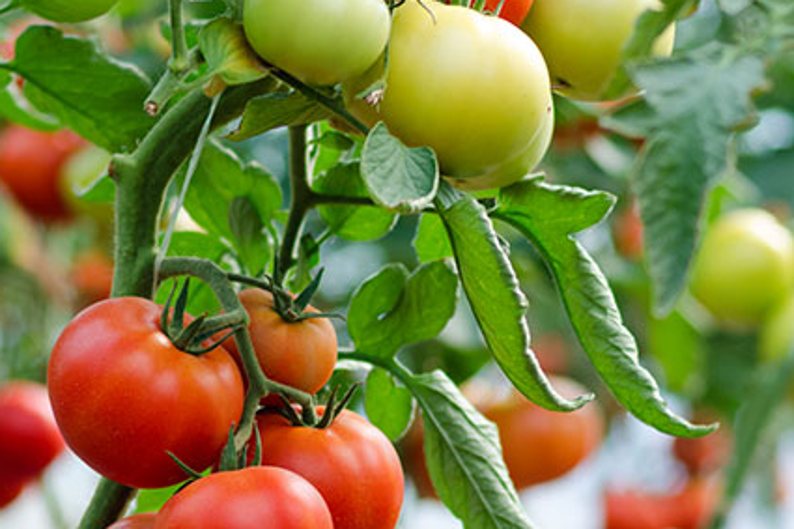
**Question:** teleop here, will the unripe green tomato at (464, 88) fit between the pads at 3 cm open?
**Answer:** nope

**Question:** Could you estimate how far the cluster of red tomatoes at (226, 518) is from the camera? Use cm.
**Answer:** 68.3 cm

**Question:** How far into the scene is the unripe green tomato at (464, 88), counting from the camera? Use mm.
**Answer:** 658 mm

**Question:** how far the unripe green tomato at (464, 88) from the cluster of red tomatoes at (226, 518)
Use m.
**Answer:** 0.170 m

